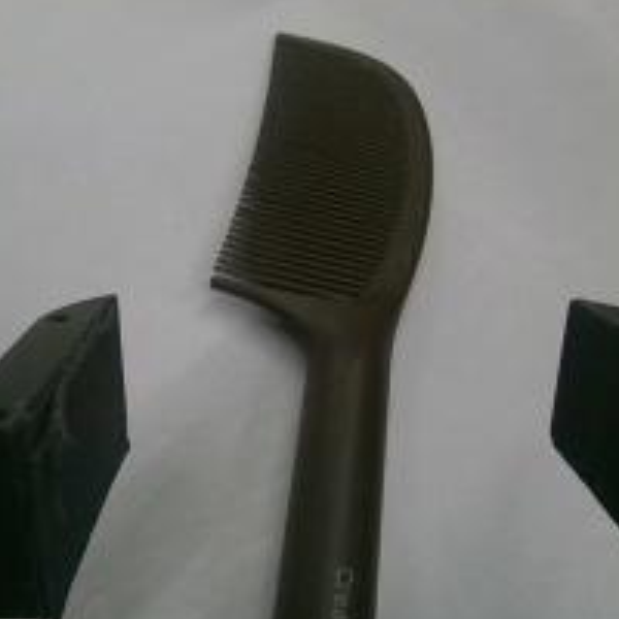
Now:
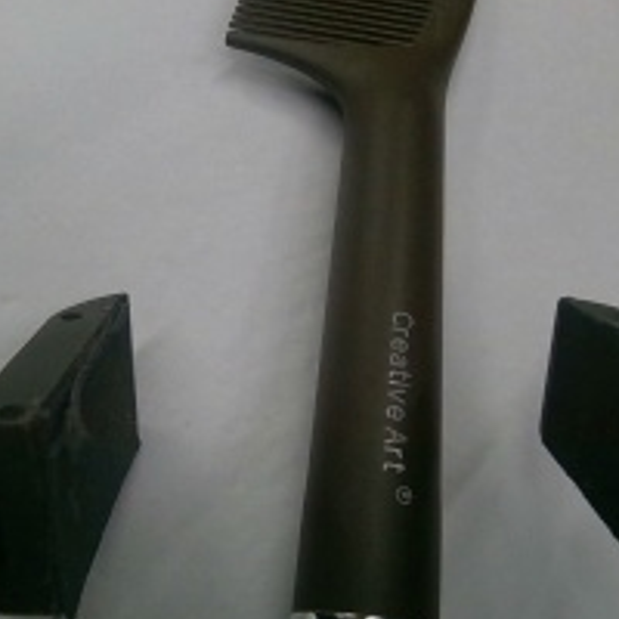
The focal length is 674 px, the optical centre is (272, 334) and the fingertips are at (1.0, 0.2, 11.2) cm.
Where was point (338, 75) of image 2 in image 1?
[304, 322]
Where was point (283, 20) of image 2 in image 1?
[260, 264]
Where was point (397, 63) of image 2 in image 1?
[353, 315]
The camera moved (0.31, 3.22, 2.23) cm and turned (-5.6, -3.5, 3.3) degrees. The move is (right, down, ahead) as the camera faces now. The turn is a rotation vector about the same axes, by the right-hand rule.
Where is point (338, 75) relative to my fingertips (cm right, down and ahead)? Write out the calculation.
Same point in image 1: (304, 322)
Lens distortion: small
With the camera's turn undone = (304, 322) rotated by (5.6, 3.5, -3.3) degrees = (343, 253)
Disparity in y = 253 - 75 = 178 px
Pixels from centre = 253 - 334 = -81 px
Depth = (focal length · move down - pixels from centre · move ahead) / disparity = (674 · 3.22 - (-81) · 2.23) / 178 = (2170.28 - (-180.63)) / 178 = 2350.91 / 178 = 13.2 cm
Right of the camera = (x - centre x) · depth / focal length = (338 - 272) · 13.2 / 674 = 1.3 cm
Down from the camera = (y - centre y) · depth / focal length = (75 - 334) · 13.2 / 674 = -5.1 cm
Offset = (right, down, depth) - fingertips = (1.3, -5.1, 13.2) - (1.0, 0.2, 11.2) = (0.3, -5.3, 2.0) cm
Between the fingers? no
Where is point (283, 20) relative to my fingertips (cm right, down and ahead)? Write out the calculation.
Same point in image 1: (260, 264)
Lens distortion: small
With the camera's turn undone = (260, 264) rotated by (5.6, 3.5, -3.3) degrees = (295, 196)
Disparity in y = 196 - 20 = 176 px
Pixels from centre = 196 - 334 = -138 px
Depth = (focal length · move down - pixels from centre · move ahead) / disparity = (674 · 3.22 - (-138) · 2.23) / 176 = (2170.28 - (-307.74)) / 176 = 2478.02 / 176 = 14.1 cm
Right of the camera = (x - centre x) · depth / focal length = (283 - 272) · 14.1 / 674 = 0.2 cm
Down from the camera = (y - centre y) · depth / focal length = (20 - 334) · 14.1 / 674 = -6.6 cm
Offset = (right, down, depth) - fingertips = (0.2, -6.6, 14.1) - (1.0, 0.2, 11.2) = (-0.8, -6.8, 2.9) cm
Between the fingers? no
